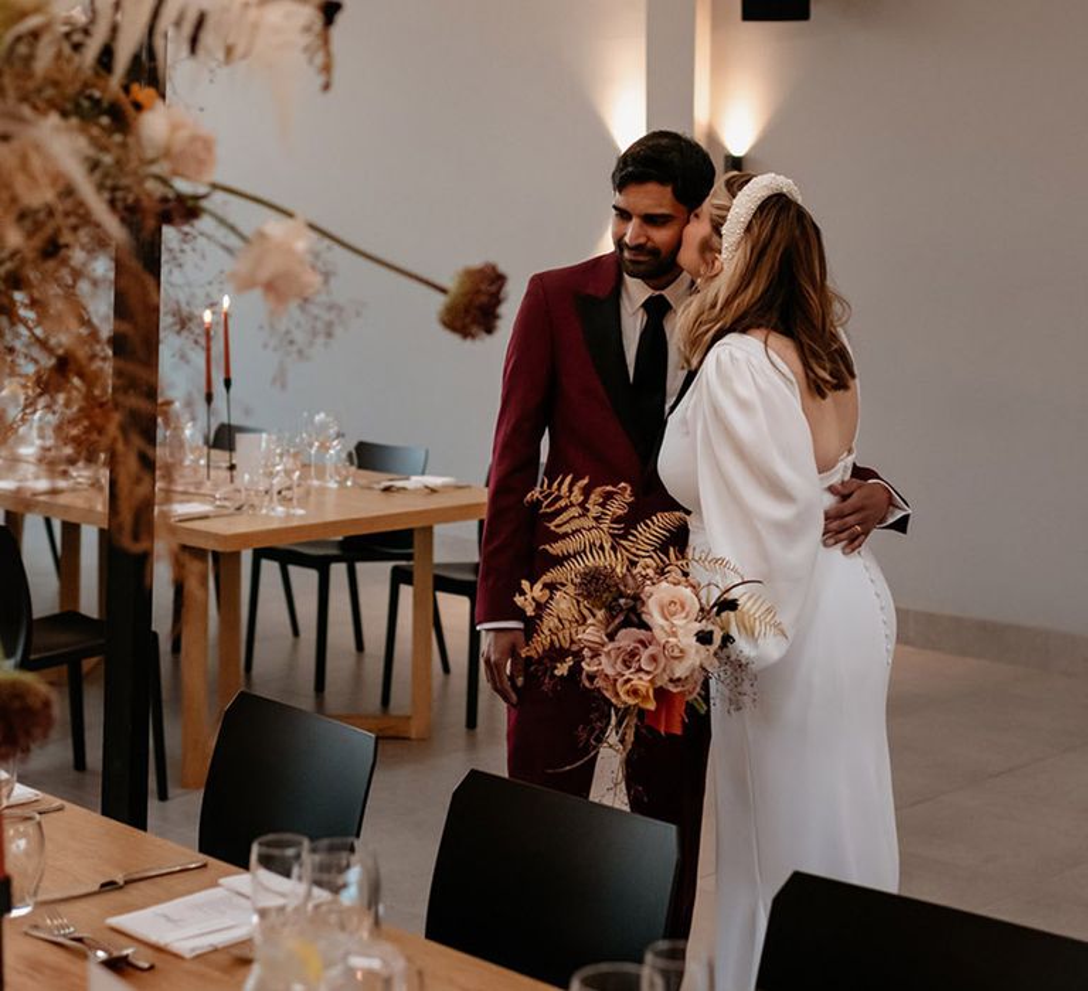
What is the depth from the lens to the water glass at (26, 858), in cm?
242.4
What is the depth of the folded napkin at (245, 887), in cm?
199.3
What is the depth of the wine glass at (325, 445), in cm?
716.0
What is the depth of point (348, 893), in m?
1.989
